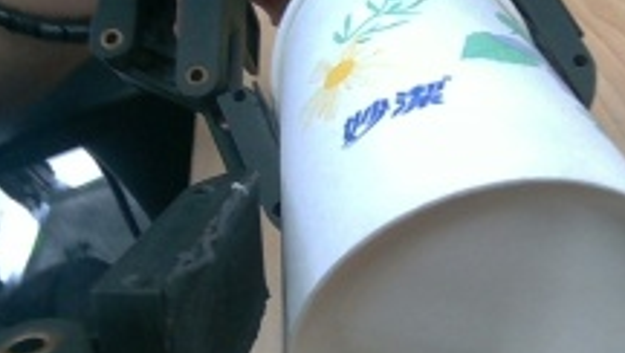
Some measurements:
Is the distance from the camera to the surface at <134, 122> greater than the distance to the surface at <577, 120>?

Yep.

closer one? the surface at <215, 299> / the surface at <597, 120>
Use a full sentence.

Looking at the surface at <215, 299> and the surface at <597, 120>, the camera sits closer to the surface at <215, 299>.

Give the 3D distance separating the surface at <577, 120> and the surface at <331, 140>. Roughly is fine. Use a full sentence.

The surface at <577, 120> and the surface at <331, 140> sit about 3 centimeters from each other.

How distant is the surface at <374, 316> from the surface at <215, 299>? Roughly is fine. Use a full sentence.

Between the surface at <215, 299> and the surface at <374, 316>, the distance is 2 centimeters.

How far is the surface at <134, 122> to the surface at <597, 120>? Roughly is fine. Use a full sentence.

The surface at <597, 120> lies at a distance from the surface at <134, 122> of about 31 centimeters.

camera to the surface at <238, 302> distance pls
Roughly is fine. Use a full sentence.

Seen from the camera, the surface at <238, 302> lies at a depth of 9 centimeters.

